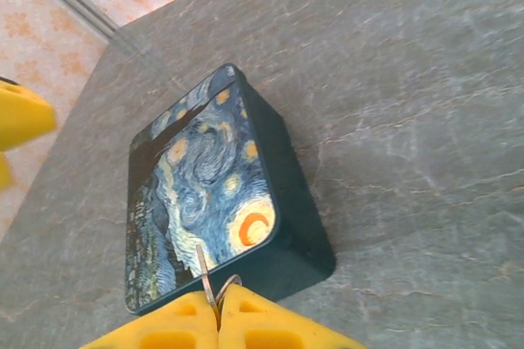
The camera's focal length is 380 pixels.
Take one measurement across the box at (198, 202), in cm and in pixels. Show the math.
Actual span ≈ 14.4 cm
Endpoints: (126, 230), (299, 164)
Span in the image = √((299 − 126)² + (230 − 164)²) = 185 px
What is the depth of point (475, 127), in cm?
23.2
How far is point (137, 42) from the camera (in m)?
0.700
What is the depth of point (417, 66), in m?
0.279
